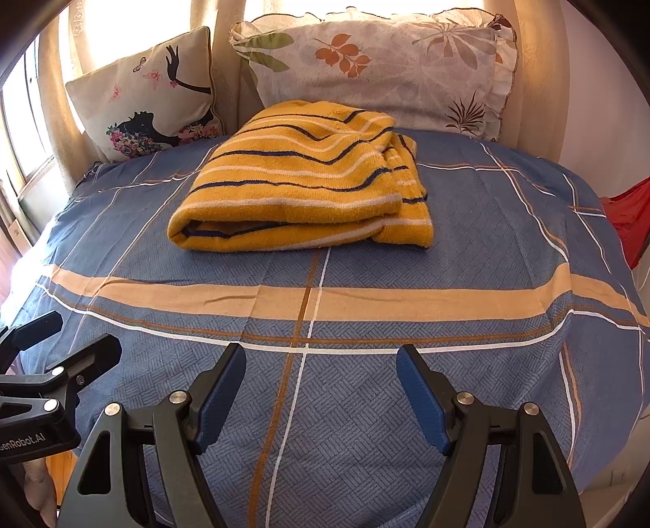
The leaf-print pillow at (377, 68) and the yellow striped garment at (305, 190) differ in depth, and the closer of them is the yellow striped garment.
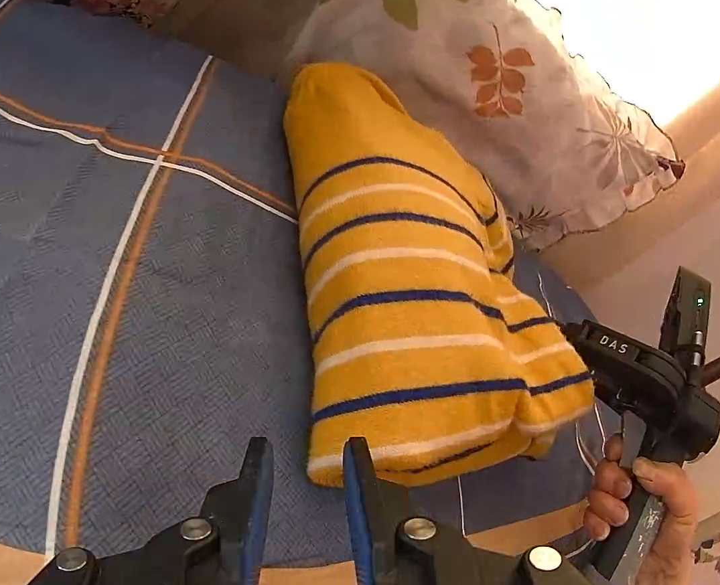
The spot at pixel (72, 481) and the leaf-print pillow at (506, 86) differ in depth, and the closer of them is the spot at pixel (72, 481).
